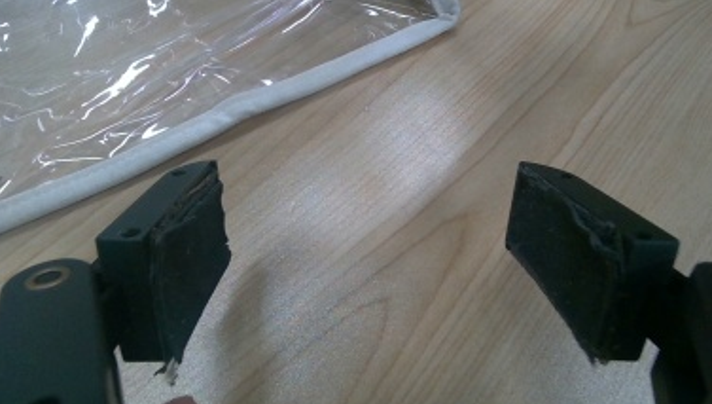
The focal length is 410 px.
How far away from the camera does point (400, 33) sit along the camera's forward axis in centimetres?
17.3

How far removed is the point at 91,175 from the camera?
0.130 meters

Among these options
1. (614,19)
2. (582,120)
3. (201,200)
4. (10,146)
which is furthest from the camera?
(614,19)

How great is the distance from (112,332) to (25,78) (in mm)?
140

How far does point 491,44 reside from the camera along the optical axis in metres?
0.181

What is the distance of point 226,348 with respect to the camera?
113mm

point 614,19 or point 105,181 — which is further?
point 614,19

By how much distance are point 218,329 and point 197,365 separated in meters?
0.010

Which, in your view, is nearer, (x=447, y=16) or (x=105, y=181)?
(x=105, y=181)

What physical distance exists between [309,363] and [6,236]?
0.334 feet

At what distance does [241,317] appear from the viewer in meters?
0.117

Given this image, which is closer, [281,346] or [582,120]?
[281,346]

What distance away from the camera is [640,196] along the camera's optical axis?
148 millimetres

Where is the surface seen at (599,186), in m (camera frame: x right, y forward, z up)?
(0.086, 0.149, 0.005)

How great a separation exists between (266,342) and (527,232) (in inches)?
2.95

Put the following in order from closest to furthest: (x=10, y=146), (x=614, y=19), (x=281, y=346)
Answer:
(x=281, y=346)
(x=10, y=146)
(x=614, y=19)

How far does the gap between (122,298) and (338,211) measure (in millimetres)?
77

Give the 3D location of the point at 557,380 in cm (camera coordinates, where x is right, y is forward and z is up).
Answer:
(5.6, 11.6, -4.9)

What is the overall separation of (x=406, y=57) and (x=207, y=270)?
4.91 inches

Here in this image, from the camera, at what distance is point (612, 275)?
2.92 inches

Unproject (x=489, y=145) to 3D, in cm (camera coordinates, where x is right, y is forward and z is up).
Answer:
(4.9, 15.4, 2.1)

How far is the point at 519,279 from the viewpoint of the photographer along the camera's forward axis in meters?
0.130

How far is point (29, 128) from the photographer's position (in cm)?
14.1
